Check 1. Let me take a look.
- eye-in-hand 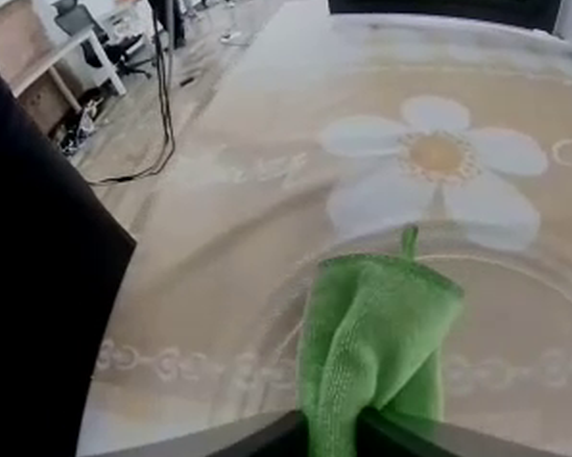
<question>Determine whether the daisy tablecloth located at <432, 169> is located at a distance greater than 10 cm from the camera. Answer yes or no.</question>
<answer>Yes.</answer>
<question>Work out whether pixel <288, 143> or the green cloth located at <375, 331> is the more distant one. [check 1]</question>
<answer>pixel <288, 143></answer>
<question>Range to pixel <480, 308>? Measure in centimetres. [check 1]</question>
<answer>12.3</answer>
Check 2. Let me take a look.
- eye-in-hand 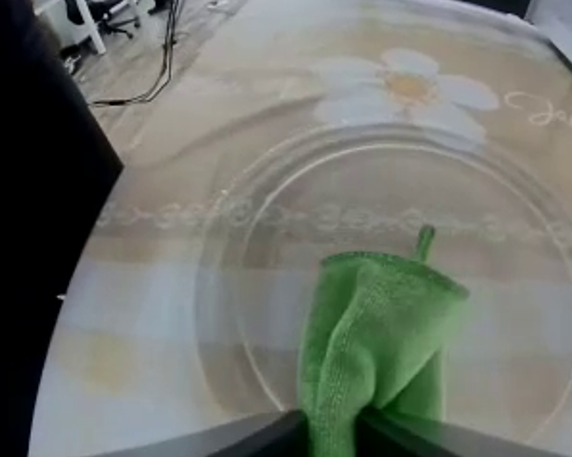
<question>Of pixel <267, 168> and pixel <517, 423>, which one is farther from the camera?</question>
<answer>pixel <267, 168></answer>
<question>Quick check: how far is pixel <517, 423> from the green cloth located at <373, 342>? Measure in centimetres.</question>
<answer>8.9</answer>
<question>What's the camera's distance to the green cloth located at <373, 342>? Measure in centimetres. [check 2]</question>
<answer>9.8</answer>
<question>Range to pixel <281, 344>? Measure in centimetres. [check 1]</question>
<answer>14.0</answer>
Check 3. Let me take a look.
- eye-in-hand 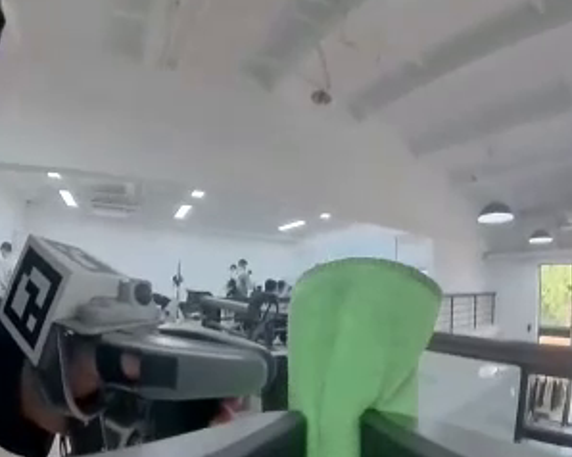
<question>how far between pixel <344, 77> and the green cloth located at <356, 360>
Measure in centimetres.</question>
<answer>384.7</answer>
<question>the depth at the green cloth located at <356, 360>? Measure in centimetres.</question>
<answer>9.4</answer>
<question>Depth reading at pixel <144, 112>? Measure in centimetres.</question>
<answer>307.3</answer>
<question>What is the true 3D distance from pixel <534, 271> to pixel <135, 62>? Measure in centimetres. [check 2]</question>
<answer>294.2</answer>
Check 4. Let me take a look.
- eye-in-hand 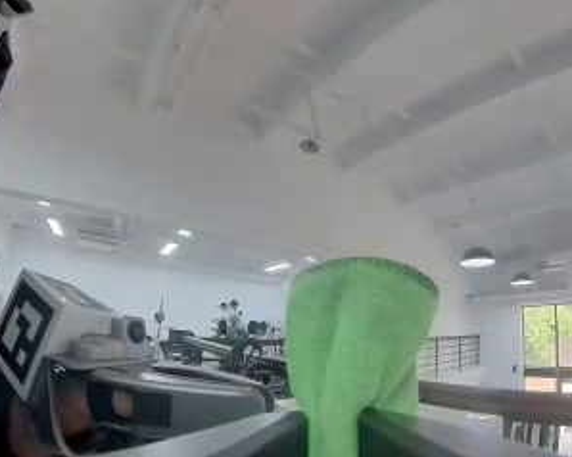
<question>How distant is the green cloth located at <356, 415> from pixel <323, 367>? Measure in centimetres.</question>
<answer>2.2</answer>
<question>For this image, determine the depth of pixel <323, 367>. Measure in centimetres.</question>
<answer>9.7</answer>
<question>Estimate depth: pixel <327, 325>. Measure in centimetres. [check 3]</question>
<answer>10.1</answer>
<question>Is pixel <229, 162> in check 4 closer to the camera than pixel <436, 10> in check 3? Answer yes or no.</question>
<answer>No.</answer>
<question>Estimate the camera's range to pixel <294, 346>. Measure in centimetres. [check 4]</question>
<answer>10.6</answer>
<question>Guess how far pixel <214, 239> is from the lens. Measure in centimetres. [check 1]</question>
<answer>19.8</answer>
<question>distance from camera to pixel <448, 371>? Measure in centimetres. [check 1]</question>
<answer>11.0</answer>
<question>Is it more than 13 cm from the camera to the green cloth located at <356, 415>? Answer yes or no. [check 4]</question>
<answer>No.</answer>
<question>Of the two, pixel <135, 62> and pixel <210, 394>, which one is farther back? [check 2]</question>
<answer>pixel <135, 62></answer>
